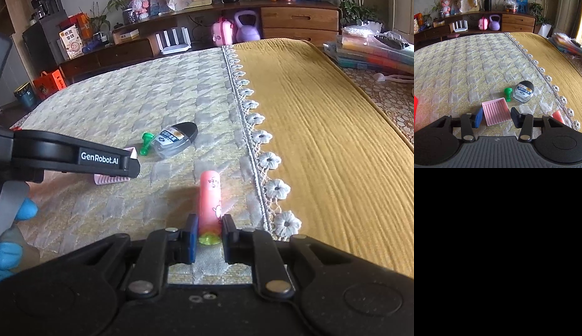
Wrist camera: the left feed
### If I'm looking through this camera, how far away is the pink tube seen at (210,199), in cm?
15.1

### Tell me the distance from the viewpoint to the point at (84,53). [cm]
175.8

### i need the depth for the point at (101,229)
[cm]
18.8

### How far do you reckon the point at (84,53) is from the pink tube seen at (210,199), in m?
2.237

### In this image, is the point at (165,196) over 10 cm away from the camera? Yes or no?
yes

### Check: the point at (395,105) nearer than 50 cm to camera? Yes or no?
yes

